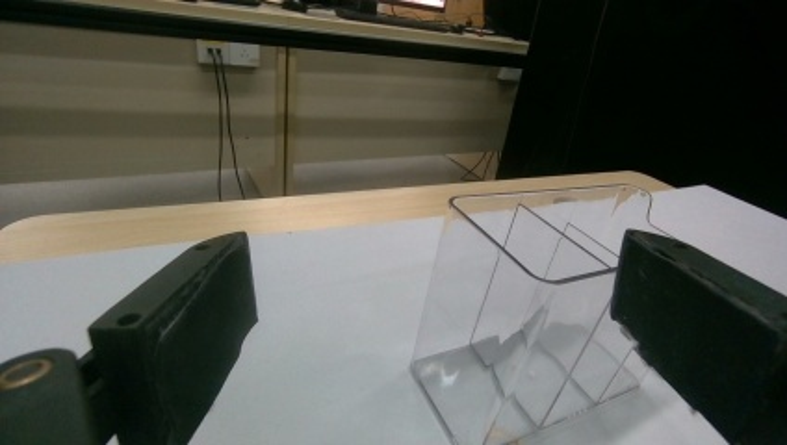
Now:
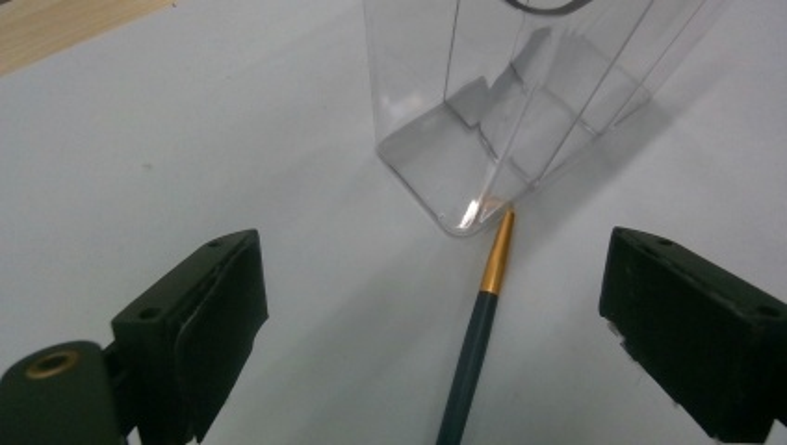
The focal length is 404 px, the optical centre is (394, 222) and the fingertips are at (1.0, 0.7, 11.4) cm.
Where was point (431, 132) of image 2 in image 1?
[456, 363]
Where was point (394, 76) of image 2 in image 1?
[435, 319]
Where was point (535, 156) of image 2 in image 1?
[536, 401]
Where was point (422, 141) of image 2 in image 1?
[448, 368]
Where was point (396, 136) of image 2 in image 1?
[428, 359]
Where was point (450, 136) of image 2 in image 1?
[470, 369]
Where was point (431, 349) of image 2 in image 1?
out of view
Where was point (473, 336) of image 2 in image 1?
out of view
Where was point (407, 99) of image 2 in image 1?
[442, 336]
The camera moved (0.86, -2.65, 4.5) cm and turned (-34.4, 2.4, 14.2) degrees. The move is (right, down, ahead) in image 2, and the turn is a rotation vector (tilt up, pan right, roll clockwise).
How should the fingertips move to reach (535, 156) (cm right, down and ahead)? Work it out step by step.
In image 1: (536, 401)
Lens distortion: small
Without the rotation = (536, 401) rotated by (34.4, -2.4, -14.2) degrees = (518, 113)
Parallax in y = 113 - 156 = -43 px
Pixels from centre = 113 - 222 = -109 px
Depth = (focal length × move down - pixels from centre × move ahead) / parallax = (404 × (-2.65) - (-109) × 4.5) / (-43) = (-1070.6 - (-490.5)) / (-43) = -580.1 / (-43) = 13.5 cm
Right of the camera = (x - centre x) × depth / focal length = (535 - 394) × 13.5 / 404 = 4.7 cm
Down from the camera = (y - centre y) × depth / focal length = (156 - 222) × 13.5 / 404 = -2.2 cm
From the fingertips = (right, down, depth) - fingertips = (4.7, -2.2, 13.5) - (1.0, 0.7, 11.4) = (3.7, -2.9, 2.1) cm
Between the fingers? no
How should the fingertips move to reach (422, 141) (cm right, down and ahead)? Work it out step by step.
In image 1: (448, 368)
Lens distortion: small
Without the rotation = (448, 368) rotated by (34.4, -2.4, -14.2) degrees = (433, 104)
Parallax in y = 104 - 141 = -37 px
Pixels from centre = 104 - 222 = -118 px
Depth = (focal length × move down - pixels from centre × move ahead) / parallax = (404 × (-2.65) - (-118) × 4.5) / (-37) = (-1070.6 - (-531)) / (-37) = -539.6 / (-37) = 14.6 cm
Right of the camera = (x - centre x) × depth / focal length = (422 - 394) × 14.6 / 404 = 1.0 cm
Down from the camera = (y - centre y) × depth / focal length = (141 - 222) × 14.6 / 404 = -2.9 cm
From the fingertips = (right, down, depth) - fingertips = (1.0, -2.9, 14.6) - (1.0, 0.7, 11.4) = (0.0, -3.6, 3.2) cm
Between the fingers? no
